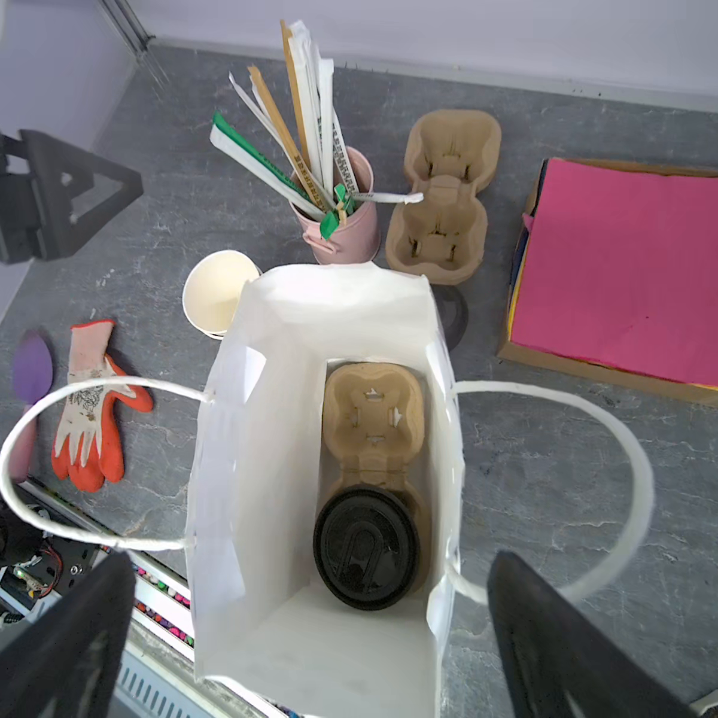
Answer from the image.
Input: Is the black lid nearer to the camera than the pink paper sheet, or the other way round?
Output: black lid
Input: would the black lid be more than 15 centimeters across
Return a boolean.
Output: False
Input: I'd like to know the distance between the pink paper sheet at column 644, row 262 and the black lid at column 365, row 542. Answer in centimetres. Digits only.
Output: 37
